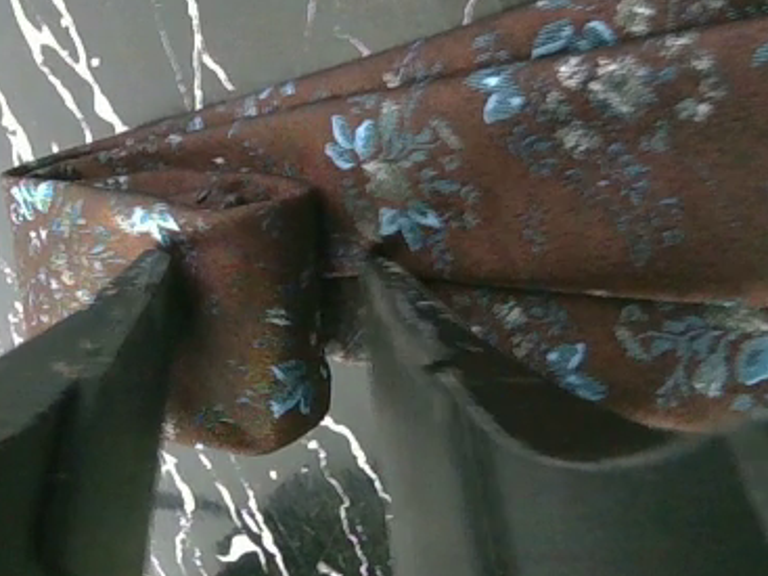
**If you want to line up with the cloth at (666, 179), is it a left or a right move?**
Right.

